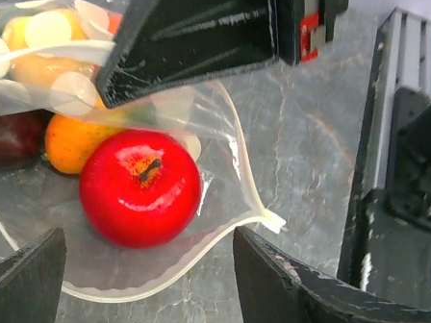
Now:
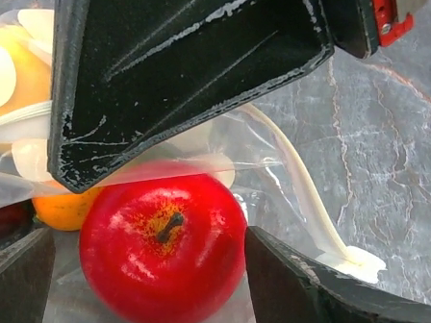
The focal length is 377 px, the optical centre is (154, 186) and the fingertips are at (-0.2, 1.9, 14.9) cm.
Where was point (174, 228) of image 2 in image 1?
[152, 169]
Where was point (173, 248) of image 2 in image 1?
[149, 184]
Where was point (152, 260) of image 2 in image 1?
[133, 190]
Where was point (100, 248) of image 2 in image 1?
[99, 173]
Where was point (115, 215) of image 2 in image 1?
[114, 154]
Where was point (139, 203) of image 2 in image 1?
[132, 149]
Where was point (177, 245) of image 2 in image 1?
[152, 182]
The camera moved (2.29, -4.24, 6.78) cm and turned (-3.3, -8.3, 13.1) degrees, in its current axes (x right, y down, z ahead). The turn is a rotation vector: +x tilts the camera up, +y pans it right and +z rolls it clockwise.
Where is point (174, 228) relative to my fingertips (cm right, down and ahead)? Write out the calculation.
Same point in image 1: (152, 169)
Lens distortion: small
Corrected for the turn = (152, 169) rotated by (3.3, 8.3, -13.1) degrees = (200, 142)
Disparity in y = 142 − 228 = -86 px
Pixels from centre = 142 − 186 = -44 px
Depth = (focal length × move down − pixels from centre × move ahead) ÷ disparity = (377 × (-4.24) − (-44) × 6.78) ÷ (-86) = (-1598.48 − (-298.32)) ÷ (-86) = -1300.16 ÷ (-86) = 15.1 cm
Right of the camera = (x − centre x) × depth ÷ focal length = (174 − 154) × 15.1 ÷ 377 = 0.8 cm
Down from the camera = (y − centre y) × depth ÷ focal length = (228 − 186) × 15.1 ÷ 377 = 1.7 cm
From the fingertips = (right, down, depth) − fingertips = (0.8, 1.7, 15.1) − (-0.2, 1.9, 14.9) = (1.0, -0.2, 0.2) cm
Is that point where the fingertips would close? yes
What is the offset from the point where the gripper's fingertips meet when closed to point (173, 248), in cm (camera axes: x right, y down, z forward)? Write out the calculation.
Same point in image 1: (149, 184)
Lens distortion: small
Corrected for the turn = (149, 184) rotated by (3.3, 8.3, -13.1) degrees = (201, 157)
Disparity in y = 157 − 248 = -91 px
Pixels from centre = 157 − 186 = -29 px
Depth = (focal length × move down − pixels from centre × move ahead) ÷ disparity = (377 × (-4.24) − (-29) × 6.78) ÷ (-91) = (-1598.48 − (-196.62)) ÷ (-91) = -1401.86 ÷ (-91) = 15.4 cm
Right of the camera = (x − centre x) × depth ÷ focal length = (173 − 154) × 15.4 ÷ 377 = 0.8 cm
Down from the camera = (y − centre y) × depth ÷ focal length = (248 − 186) × 15.4 ÷ 377 = 2.5 cm
From the fingertips = (right, down, depth) − fingertips = (0.8, 2.5, 15.4) − (-0.2, 1.9, 14.9) = (1.0, 0.6, 0.5) cm
Is that point where the fingertips would close? yes
